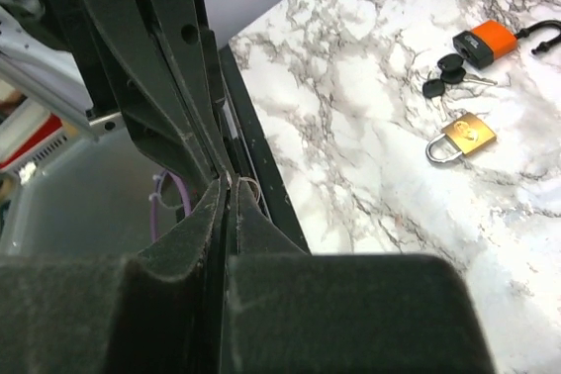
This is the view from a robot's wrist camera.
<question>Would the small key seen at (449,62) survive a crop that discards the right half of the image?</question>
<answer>no</answer>
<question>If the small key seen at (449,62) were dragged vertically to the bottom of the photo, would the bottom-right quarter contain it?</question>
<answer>yes</answer>
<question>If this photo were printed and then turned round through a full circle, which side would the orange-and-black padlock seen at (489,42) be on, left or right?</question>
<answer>right</answer>
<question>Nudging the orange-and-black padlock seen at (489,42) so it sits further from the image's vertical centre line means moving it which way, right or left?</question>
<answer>right</answer>
